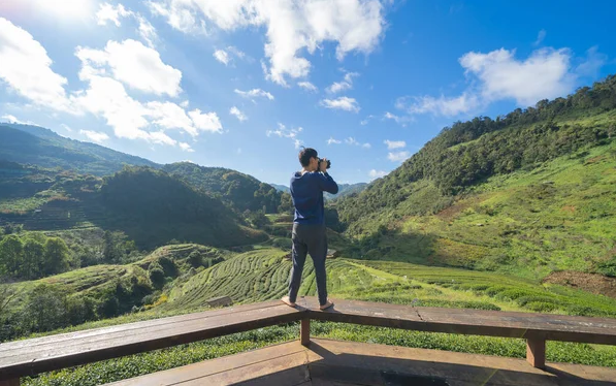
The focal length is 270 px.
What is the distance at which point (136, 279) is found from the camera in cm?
5451

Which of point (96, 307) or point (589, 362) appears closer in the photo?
point (589, 362)

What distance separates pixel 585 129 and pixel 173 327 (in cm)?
9818

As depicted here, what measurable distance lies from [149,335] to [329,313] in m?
1.83

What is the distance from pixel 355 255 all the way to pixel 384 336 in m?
63.0

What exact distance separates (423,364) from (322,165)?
2569 mm

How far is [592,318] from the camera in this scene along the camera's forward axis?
10.5 feet

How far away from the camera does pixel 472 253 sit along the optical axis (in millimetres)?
47600

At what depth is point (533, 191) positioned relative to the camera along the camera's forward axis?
185ft

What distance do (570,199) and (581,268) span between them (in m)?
20.1

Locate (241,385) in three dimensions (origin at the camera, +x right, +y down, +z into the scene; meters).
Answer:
(-0.65, 1.91, 2.63)

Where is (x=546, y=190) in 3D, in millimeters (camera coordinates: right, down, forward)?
(49351, -459, 55057)

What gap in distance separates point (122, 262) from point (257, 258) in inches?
1535

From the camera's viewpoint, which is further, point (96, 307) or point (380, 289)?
point (96, 307)

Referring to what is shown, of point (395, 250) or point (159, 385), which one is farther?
point (395, 250)

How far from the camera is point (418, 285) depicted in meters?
29.7

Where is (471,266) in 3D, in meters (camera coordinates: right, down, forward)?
(27.48, 12.49, 44.78)

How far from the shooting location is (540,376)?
284 centimetres

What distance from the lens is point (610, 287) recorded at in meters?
29.9

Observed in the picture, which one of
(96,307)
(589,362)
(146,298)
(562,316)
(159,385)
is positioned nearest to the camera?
(159,385)

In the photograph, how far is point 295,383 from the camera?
263 cm

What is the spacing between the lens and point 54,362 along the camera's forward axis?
220 centimetres

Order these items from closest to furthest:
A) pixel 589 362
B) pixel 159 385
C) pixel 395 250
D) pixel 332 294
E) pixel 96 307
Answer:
pixel 159 385 → pixel 589 362 → pixel 332 294 → pixel 96 307 → pixel 395 250
